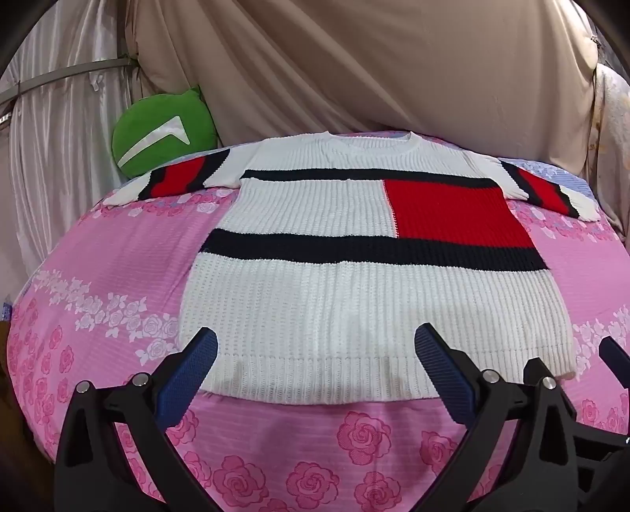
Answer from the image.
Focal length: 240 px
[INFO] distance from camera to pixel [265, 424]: 13.1 cm.
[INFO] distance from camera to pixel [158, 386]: 6.0 cm.
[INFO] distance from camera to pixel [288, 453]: 11.6 cm.
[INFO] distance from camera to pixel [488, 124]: 44.2 cm.
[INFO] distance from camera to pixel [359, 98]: 50.6 cm.
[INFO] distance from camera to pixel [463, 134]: 49.1 cm.
